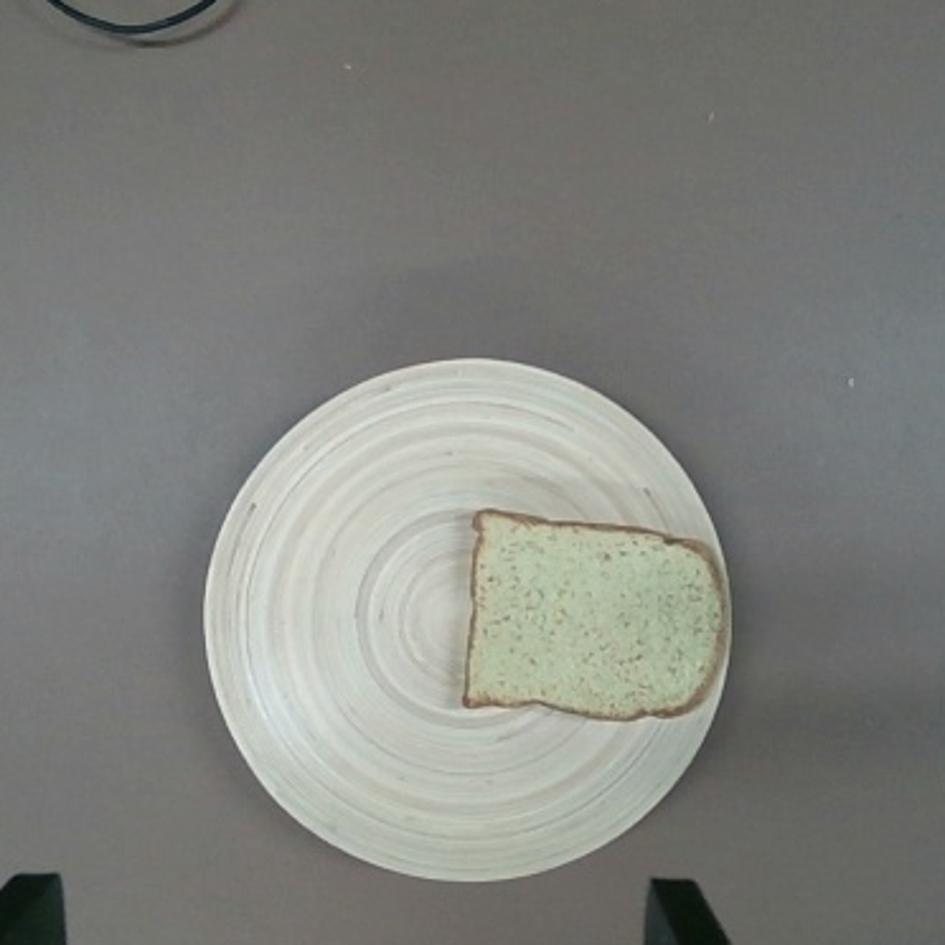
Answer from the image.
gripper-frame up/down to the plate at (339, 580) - 1.5 centimeters up
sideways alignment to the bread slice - 11.4 centimeters right
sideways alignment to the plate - 3.7 centimeters left
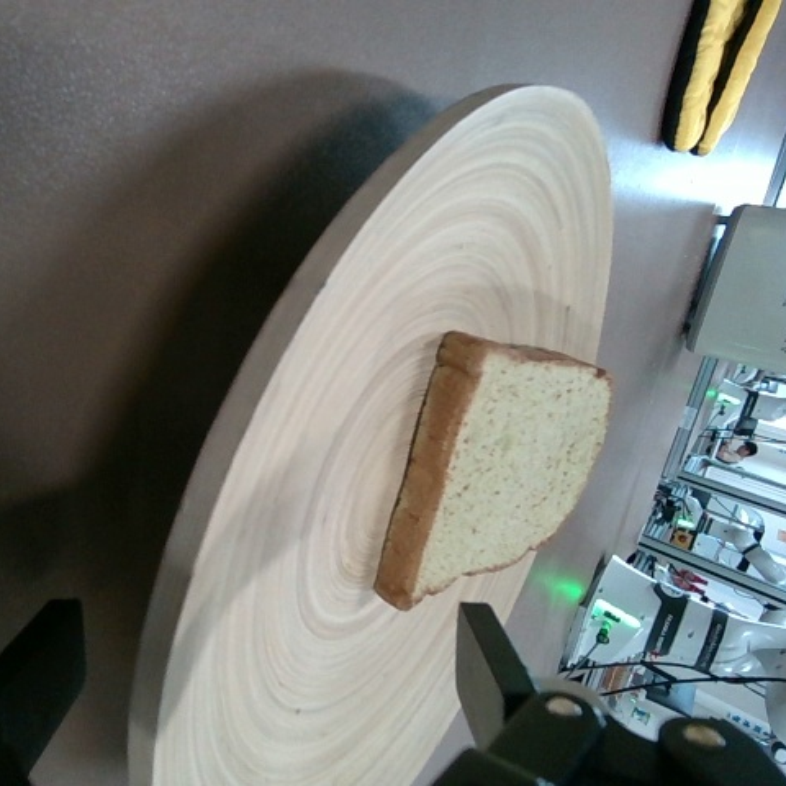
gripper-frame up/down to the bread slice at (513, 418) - 4.4 centimeters up
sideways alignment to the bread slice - 10.0 centimeters right
